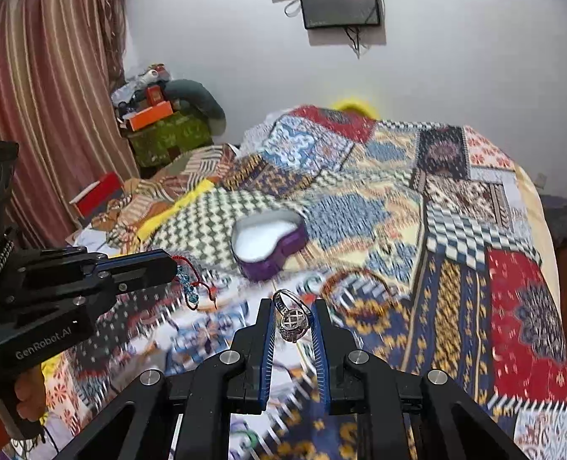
(1) Which is at a greater distance from the camera, the spot at (249,166) or the spot at (186,149)?
Solution: The spot at (186,149) is deeper.
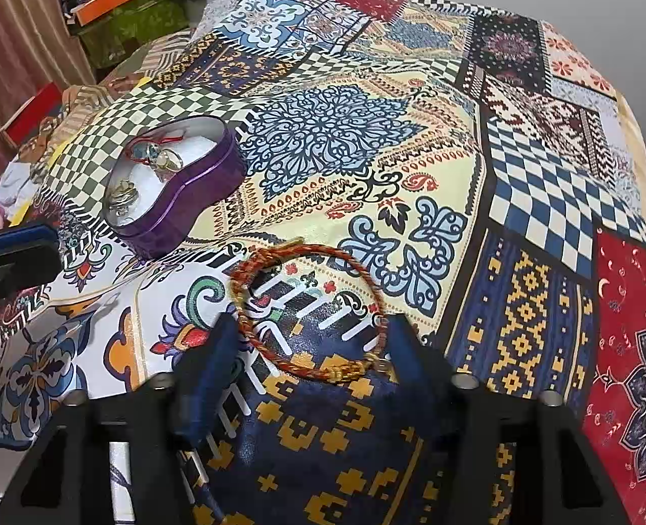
(2) Which is at a greater distance from the camera, the patchwork bedspread near (420,138) or the spot at (305,264)?
Solution: The patchwork bedspread near (420,138) is deeper.
